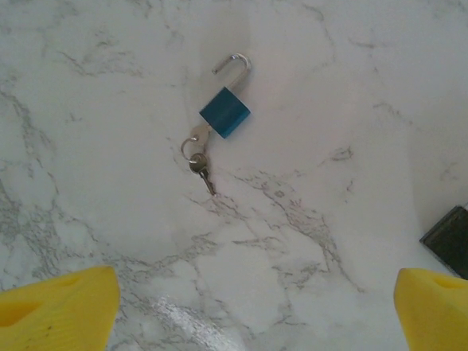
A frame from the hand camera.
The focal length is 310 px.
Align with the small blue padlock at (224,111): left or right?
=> Left
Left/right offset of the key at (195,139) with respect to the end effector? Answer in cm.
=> Left 4.1 cm
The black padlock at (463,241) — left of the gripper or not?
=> No
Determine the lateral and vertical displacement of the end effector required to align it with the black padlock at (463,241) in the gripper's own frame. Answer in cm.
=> Right 10.4 cm / down 3.0 cm
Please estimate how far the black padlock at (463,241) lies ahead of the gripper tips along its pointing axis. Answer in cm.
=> 5.7 cm
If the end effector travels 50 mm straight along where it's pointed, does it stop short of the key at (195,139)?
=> Yes
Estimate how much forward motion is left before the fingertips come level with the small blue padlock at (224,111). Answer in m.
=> 0.123 m
